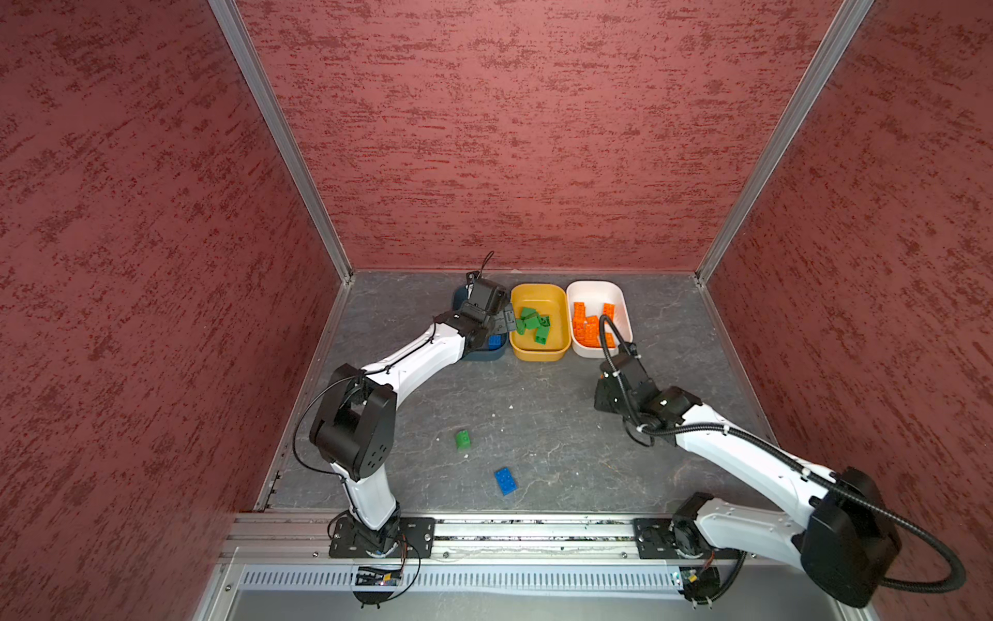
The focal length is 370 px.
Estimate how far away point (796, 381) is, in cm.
87.1
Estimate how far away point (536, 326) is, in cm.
105.9
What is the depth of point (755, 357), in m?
1.025
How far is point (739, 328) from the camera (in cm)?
109.1
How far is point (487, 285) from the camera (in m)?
0.702
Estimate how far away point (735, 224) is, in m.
1.099
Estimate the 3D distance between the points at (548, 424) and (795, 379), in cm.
58.6
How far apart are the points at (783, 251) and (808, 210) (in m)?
0.109
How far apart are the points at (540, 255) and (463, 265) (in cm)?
26.4
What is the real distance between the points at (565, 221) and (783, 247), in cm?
55.1
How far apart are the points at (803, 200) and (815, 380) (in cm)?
40.6
